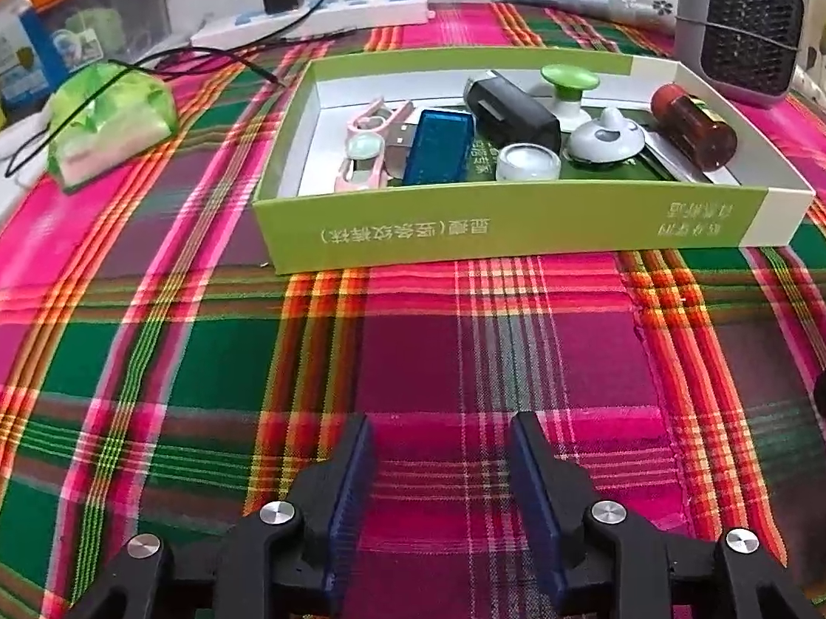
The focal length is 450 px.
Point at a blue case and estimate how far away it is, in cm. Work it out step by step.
Position in the image: (439, 144)
Edge pixels: (411, 143), (470, 155)
Span in pixels = √((470 − 411)² + (155 − 143)²) = 60 px
Real span ≈ 2.3 cm
Distance = focal length × real span / span in pixels = 450 × 2.3 / 60 = 17.2 cm
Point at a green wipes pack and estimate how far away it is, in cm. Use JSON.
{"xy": [107, 125], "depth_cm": 21.1}
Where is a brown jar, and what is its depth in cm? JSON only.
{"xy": [694, 125], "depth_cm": 19.8}
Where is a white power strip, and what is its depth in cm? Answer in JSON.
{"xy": [321, 18], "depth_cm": 37.6}
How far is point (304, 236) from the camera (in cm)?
15.2
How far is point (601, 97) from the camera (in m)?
0.260
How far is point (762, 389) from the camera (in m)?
0.130
